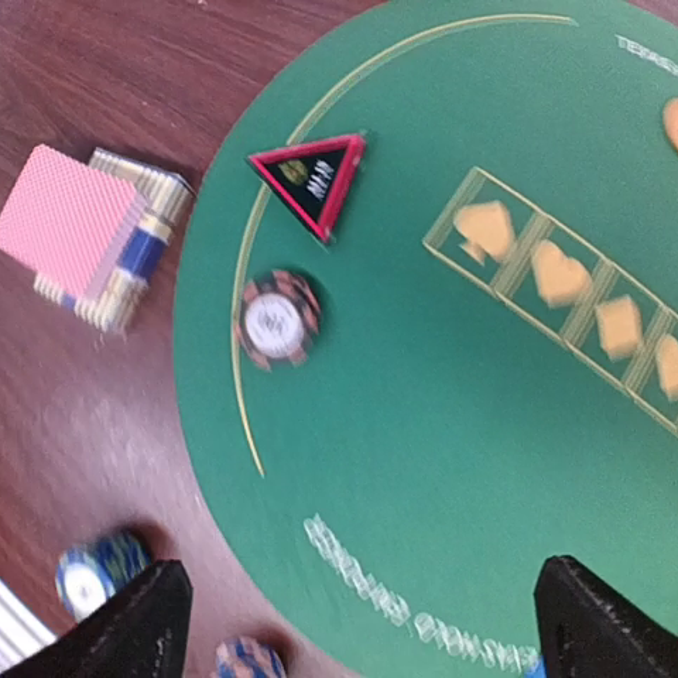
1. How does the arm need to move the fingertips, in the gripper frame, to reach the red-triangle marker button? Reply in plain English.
My fingers reach the red-triangle marker button once I move 2.6 centimetres to the left, 6.7 centimetres up and 18.9 centimetres forward.
